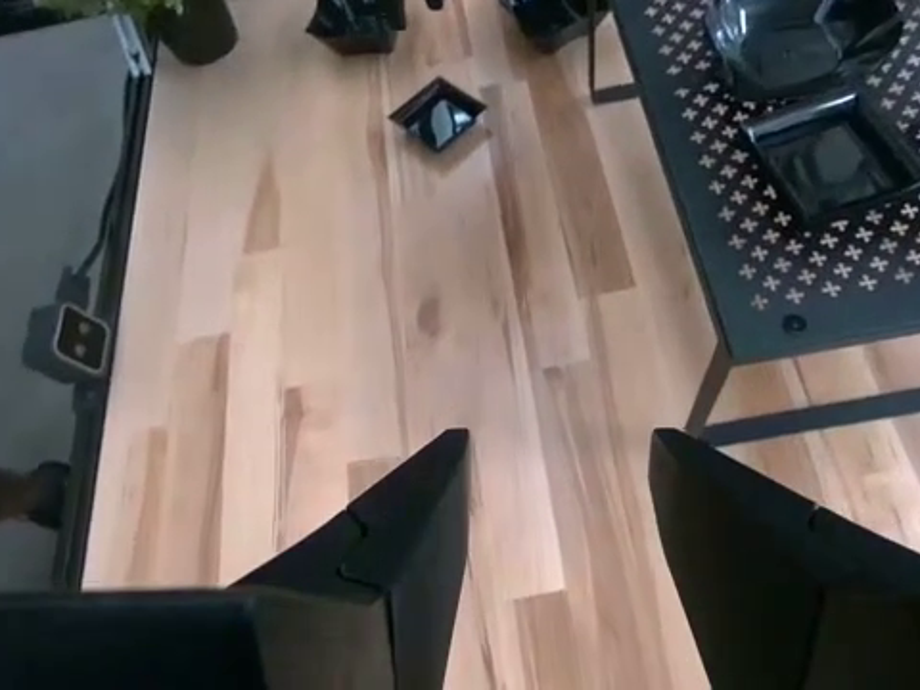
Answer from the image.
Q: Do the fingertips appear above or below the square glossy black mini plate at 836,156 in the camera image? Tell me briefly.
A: In the camera image, the fingertips are below the square glossy black mini plate at 836,156.
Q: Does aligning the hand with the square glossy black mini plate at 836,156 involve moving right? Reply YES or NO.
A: YES
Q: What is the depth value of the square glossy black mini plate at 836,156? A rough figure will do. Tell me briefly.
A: The square glossy black mini plate at 836,156 is at a depth of 29 cm.
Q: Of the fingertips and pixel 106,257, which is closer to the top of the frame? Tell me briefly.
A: Pixel 106,257 is nearer the top of the frame than the fingertips.
